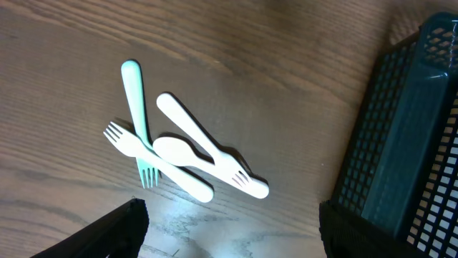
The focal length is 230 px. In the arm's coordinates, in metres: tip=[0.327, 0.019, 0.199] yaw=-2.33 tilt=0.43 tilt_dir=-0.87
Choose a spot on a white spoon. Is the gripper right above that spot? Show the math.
White spoon: at (175, 151)
Spot straight below the gripper: (221, 151)
Offset right in the image ≈ -0.059 m
Offset up in the image ≈ -0.001 m
Image right, in the arm's axes = (cos(yaw), sin(yaw)) = (cos(-2.33), sin(-2.33)) = (-0.688, -0.725)
Image up, in the arm's axes = (-sin(yaw), cos(yaw)) = (0.725, -0.688)
Move = offset right × image right + offset up × image up = -0.059 × (-0.688, -0.725) + (-0.001) × (0.725, -0.688) = (0.040, 0.043) m
Target = tip + move = (0.327, 0.019) + (0.040, 0.043) = (0.367, 0.062) m
Length of the move = √(0.040² + 0.043²) = 0.059 m
Lined up (within 0.02 m)? 0.059 ≥ 0.02, so no
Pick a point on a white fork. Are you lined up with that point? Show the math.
White fork: at (161, 166)
Spot straight below the gripper: (221, 151)
Offset right in the image ≈ -0.077 m
Offset up in the image ≈ -0.021 m
Image right, in the arm's axes = (cos(yaw), sin(yaw)) = (cos(-2.33), sin(-2.33)) = (-0.688, -0.725)
Image up, in the arm's axes = (-sin(yaw), cos(yaw)) = (0.725, -0.688)
Move = offset right × image right + offset up × image up = -0.077 × (-0.688, -0.725) + (-0.021) × (0.725, -0.688) = (0.038, 0.070) m
Target = tip + move = (0.327, 0.019) + (0.038, 0.070) = (0.365, 0.089) m
Length of the move = √(0.038² + 0.070²) = 0.080 m
Lined up (within 0.02 m)? 0.080 ≥ 0.02, so no
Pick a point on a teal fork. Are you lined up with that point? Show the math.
Teal fork: at (133, 100)
Spot straight below the gripper: (221, 151)
Offset right in the image ≈ -0.113 m
Offset up in the image ≈ 0.062 m
Image right, in the arm's axes = (cos(yaw), sin(yaw)) = (cos(-2.33), sin(-2.33)) = (-0.688, -0.725)
Image up, in the arm's axes = (-sin(yaw), cos(yaw)) = (0.725, -0.688)
Move = offset right × image right + offset up × image up = -0.113 × (-0.688, -0.725) + 0.062 × (0.725, -0.688) = (0.123, 0.039) m
Target = tip + move = (0.327, 0.019) + (0.123, 0.039) = (0.450, 0.058) m
Length of the move = √(0.123² + 0.039²) = 0.129 m
Lined up (within 0.02 m)? 0.129 ≥ 0.02, so no
